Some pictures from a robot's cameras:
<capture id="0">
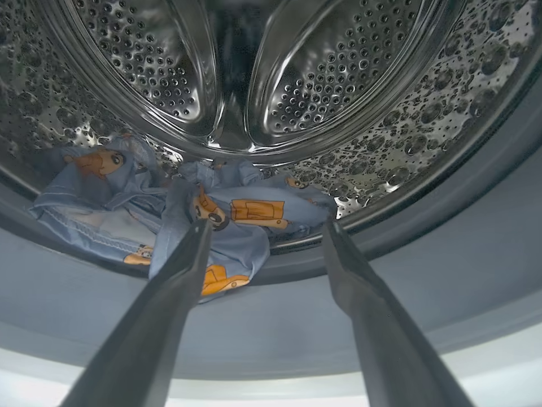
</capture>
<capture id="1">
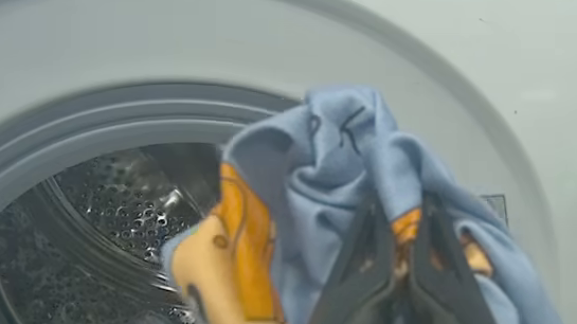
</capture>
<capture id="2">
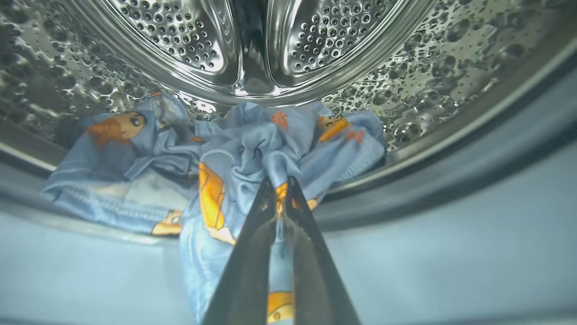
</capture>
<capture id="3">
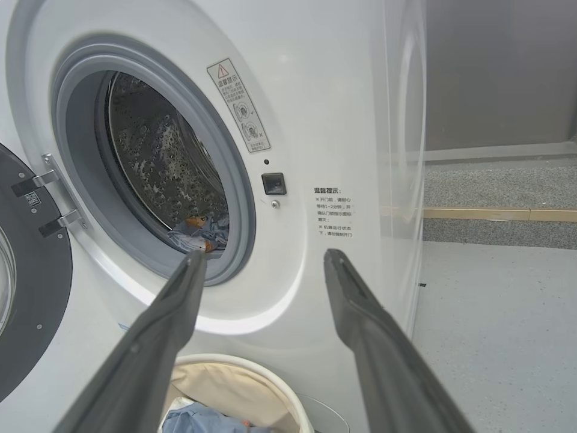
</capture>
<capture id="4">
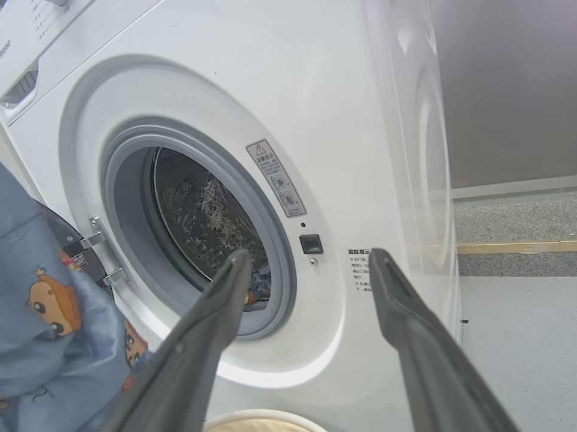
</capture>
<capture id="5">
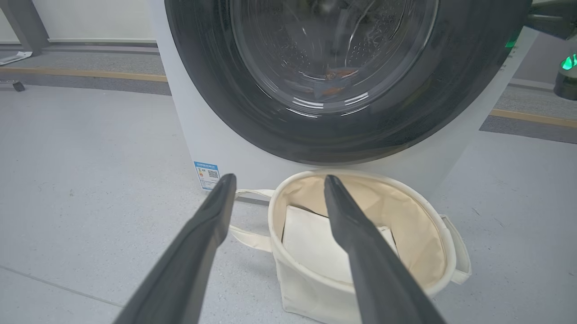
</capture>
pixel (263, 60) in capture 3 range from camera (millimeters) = 215
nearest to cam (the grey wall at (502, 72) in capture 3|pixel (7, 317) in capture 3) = pixel (7, 317) in capture 3
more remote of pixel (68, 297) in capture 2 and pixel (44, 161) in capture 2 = pixel (44, 161) in capture 2
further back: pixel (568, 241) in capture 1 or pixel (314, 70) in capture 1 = pixel (568, 241) in capture 1
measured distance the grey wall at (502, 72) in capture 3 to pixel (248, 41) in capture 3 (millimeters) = 1033
